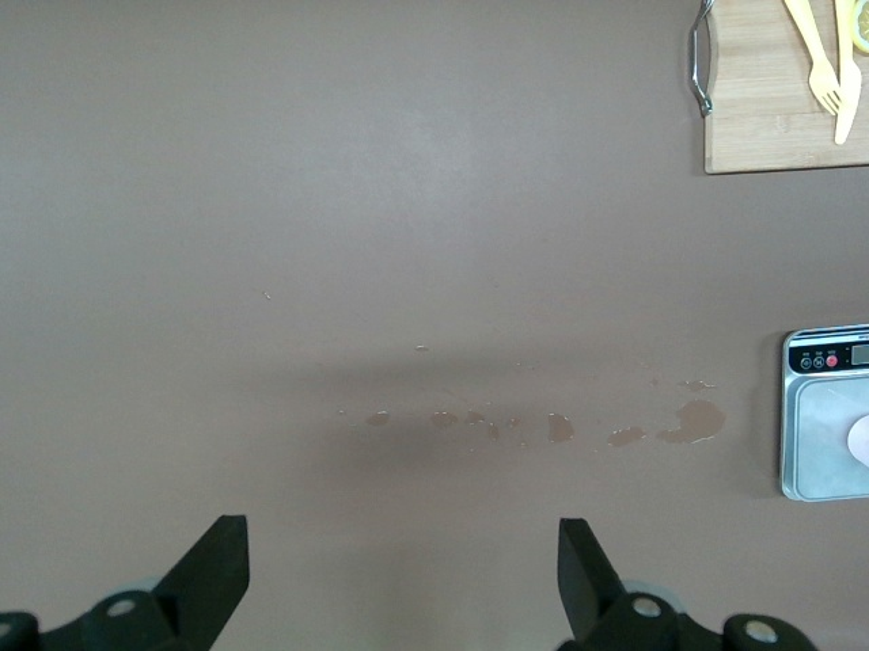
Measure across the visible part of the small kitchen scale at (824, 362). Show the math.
Physical span: about 19.5 cm
Opposite edges: (824, 328), (824, 499)
Span in the image = 499 - 328 = 171 px
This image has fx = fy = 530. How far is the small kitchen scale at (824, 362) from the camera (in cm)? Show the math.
Depth = focal length * physical span / span in the image = 530 * 19.5 / 171 = 60.4 cm
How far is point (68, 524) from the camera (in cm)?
61.7
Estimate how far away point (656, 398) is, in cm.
60.6
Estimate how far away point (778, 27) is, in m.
0.53
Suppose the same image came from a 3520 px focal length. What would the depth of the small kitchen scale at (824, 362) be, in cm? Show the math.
Depth = focal length * physical span / span in the image = 3520 * 19.5 / 171 = 401.4 cm
